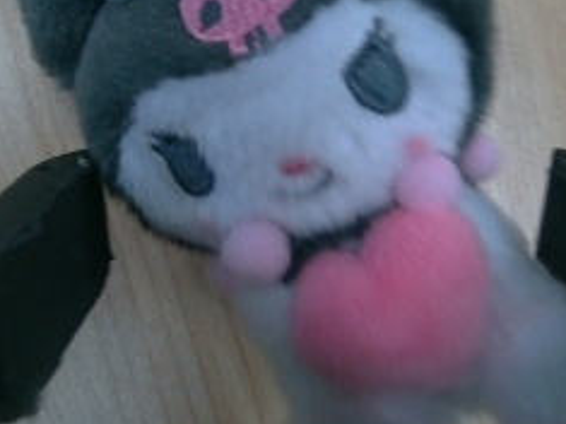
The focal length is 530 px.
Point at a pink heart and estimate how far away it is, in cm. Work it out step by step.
Location: (393, 304)
Endpoints: (297, 298), (485, 298)
Size in the image = 485 - 297 = 188 px
Real size: about 2.4 cm
Depth = focal length * real size / size in the image = 530 * 2.4 / 188 = 6.8 cm
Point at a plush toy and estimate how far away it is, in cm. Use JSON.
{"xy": [295, 133], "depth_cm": 6.9}
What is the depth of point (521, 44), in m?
0.122
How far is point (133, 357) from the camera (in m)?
0.123
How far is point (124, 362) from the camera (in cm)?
12.3
